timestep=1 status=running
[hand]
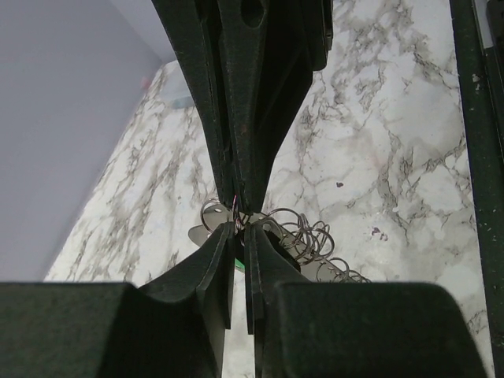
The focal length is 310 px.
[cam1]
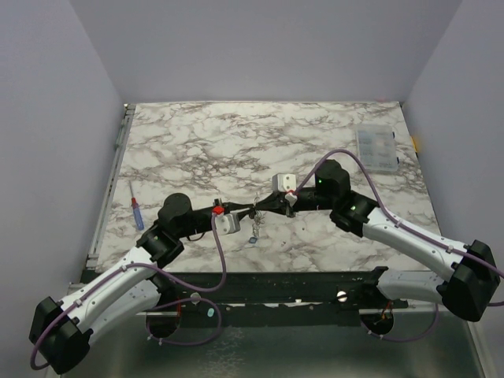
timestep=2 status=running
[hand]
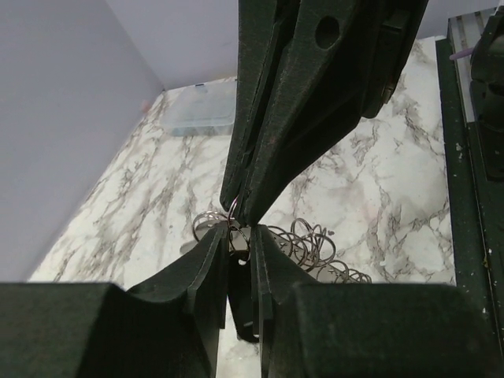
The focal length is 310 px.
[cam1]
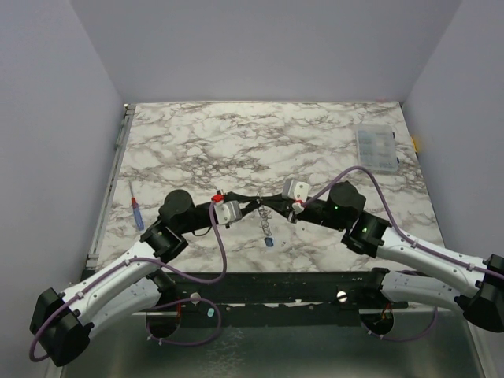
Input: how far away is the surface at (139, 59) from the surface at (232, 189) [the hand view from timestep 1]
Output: About 85.1 centimetres.
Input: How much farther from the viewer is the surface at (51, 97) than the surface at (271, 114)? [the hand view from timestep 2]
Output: About 52.8 centimetres.
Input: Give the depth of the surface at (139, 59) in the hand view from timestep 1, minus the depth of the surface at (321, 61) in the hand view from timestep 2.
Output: 74.0 centimetres.
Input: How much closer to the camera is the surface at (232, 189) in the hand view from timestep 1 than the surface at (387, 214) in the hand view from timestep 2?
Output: 26.1 centimetres.
